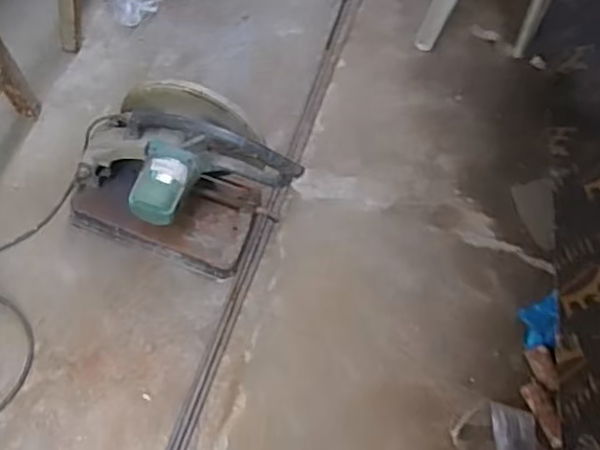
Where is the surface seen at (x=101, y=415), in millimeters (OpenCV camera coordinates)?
(-434, 413, 1326)

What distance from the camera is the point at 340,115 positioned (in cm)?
183.0

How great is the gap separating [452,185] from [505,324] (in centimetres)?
39.0

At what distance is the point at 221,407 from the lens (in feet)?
4.51

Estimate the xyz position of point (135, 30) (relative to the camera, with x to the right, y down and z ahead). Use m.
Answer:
(-0.516, -0.608, 1.859)

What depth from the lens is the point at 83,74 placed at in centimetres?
171.3

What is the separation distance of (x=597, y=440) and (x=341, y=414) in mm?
477

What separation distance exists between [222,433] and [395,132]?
958 millimetres

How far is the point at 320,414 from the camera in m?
1.39

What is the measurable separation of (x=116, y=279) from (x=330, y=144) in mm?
712

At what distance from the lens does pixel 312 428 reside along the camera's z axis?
4.514 ft

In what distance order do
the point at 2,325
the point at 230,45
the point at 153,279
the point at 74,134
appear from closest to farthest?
the point at 2,325, the point at 153,279, the point at 74,134, the point at 230,45

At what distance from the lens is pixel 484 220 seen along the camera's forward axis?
1.73 m

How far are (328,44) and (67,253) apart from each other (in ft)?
3.43

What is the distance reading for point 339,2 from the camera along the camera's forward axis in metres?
2.08

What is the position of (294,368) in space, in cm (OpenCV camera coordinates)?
(-2.2, 31.6, 142.7)

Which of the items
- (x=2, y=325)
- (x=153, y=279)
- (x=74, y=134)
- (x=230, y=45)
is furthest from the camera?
(x=230, y=45)

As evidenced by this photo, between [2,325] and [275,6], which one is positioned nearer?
[2,325]

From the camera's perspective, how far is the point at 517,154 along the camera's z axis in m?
1.79

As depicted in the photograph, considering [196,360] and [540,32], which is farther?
[540,32]

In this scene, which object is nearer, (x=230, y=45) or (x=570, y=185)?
(x=570, y=185)

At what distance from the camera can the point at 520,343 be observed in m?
1.56

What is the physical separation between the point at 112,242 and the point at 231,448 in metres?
0.55
